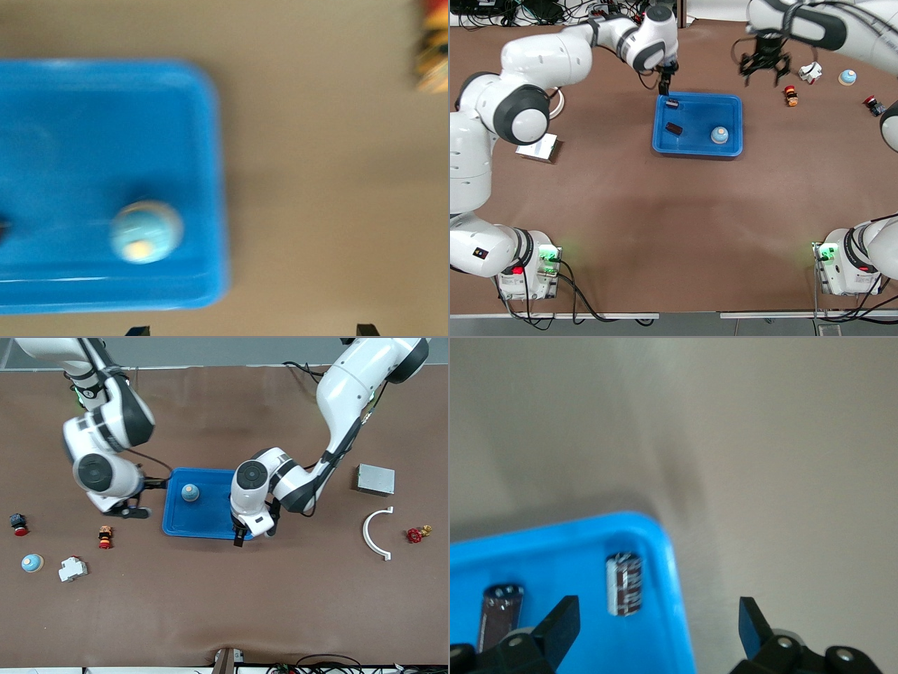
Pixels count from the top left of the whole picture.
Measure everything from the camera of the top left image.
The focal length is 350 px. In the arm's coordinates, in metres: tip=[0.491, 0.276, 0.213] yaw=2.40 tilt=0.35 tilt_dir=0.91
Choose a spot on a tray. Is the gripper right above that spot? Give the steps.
Tray: pixel (75, 122)
Where the gripper would land: (257, 168)
Offset right in the image: about -0.167 m
Offset up in the image: about 0.052 m
Image right, in the arm's axes = (cos(yaw), sin(yaw)) = (cos(2.40), sin(2.40)) = (-0.737, 0.675)
Image up, in the arm's axes = (-sin(yaw), cos(yaw)) = (-0.675, -0.737)
Move = offset right * image right + offset up * image up = -0.167 * (-0.737, 0.675) + 0.052 * (-0.675, -0.737) = (0.088, -0.151) m
New position = tip + move = (0.491, 0.276) + (0.088, -0.151) = (0.579, 0.125) m
Length of the move = sqrt(0.088^2 + (-0.151)^2) = 0.175 m
Lined up (within 0.02 m)? 0.175 >= 0.02, so no
